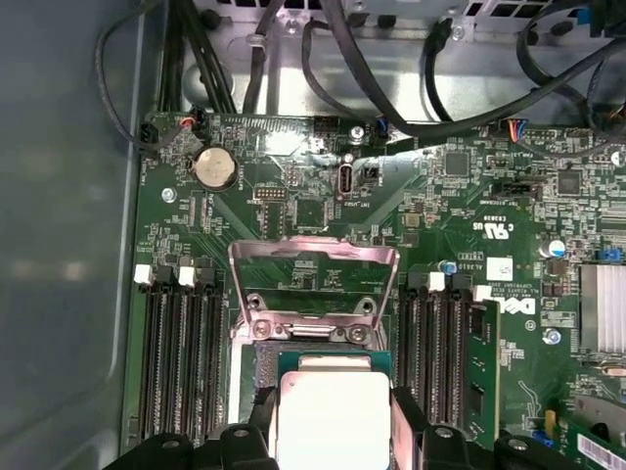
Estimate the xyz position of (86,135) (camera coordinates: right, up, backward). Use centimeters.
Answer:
(-9.2, 4.3, -15.8)

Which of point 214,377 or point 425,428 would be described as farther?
point 214,377

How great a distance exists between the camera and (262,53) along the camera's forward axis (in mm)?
219

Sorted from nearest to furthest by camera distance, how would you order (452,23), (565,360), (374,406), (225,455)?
(225,455) → (374,406) → (565,360) → (452,23)

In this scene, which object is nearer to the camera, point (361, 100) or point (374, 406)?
point (374, 406)

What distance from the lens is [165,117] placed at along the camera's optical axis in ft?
0.66

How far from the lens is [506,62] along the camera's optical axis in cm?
21.8

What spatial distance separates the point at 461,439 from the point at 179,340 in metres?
0.14

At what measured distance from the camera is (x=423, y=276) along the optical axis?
0.18 meters

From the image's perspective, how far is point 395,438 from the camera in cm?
13.5

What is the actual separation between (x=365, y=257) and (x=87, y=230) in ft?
0.41

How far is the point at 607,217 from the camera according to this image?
198 millimetres

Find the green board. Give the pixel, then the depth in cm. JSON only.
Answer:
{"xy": [430, 205], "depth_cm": 19.9}

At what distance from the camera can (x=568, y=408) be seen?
7.52 inches

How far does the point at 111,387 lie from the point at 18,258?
0.288 feet

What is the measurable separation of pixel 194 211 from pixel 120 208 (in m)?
0.03

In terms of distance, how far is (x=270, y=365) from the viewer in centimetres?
18.7

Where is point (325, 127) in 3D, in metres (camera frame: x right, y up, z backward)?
(0.007, 0.058, -0.199)
